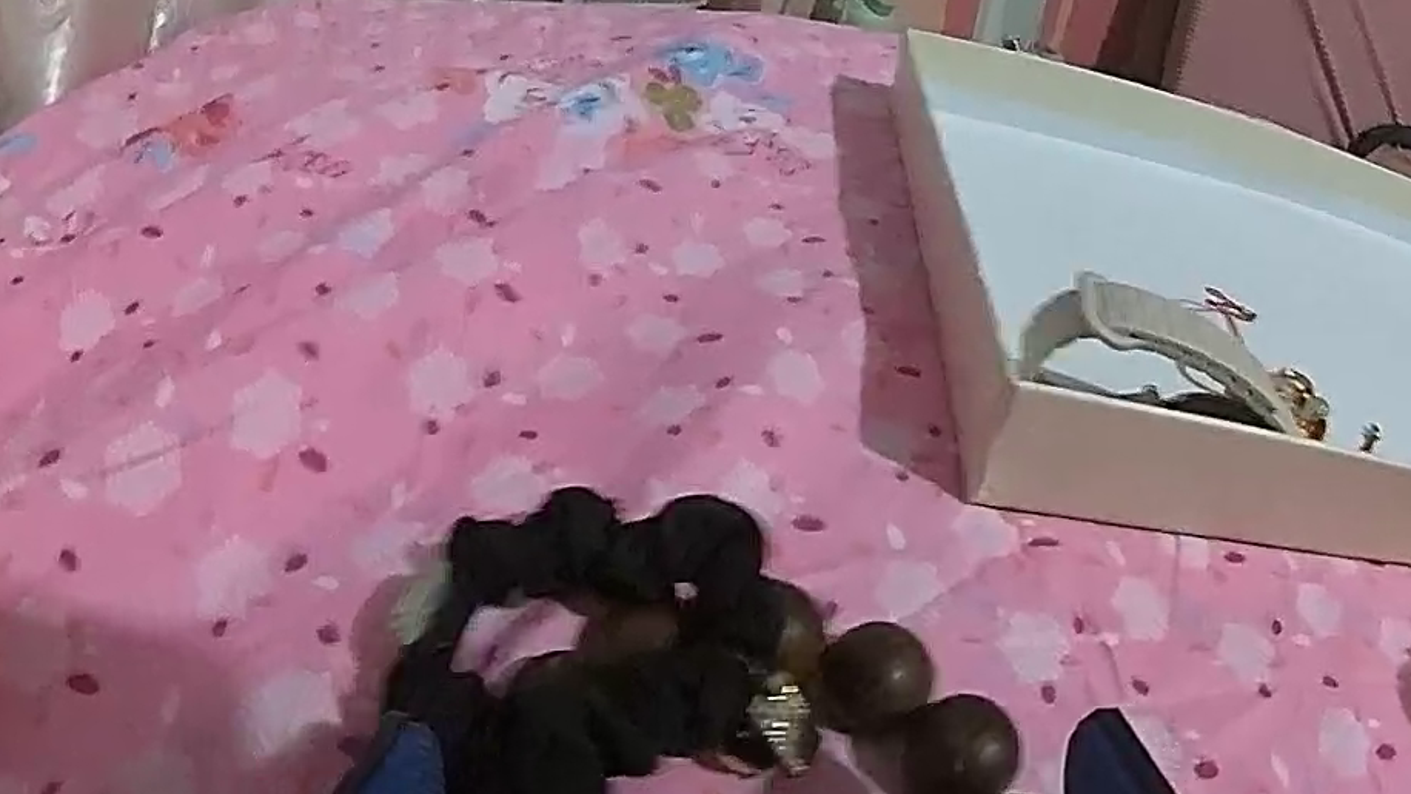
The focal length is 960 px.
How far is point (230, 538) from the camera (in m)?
0.154
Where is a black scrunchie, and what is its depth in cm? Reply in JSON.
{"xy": [538, 753], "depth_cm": 12.1}
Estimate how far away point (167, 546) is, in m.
0.147
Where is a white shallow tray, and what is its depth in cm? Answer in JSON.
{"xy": [1385, 287], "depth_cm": 33.3}
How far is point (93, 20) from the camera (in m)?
0.307
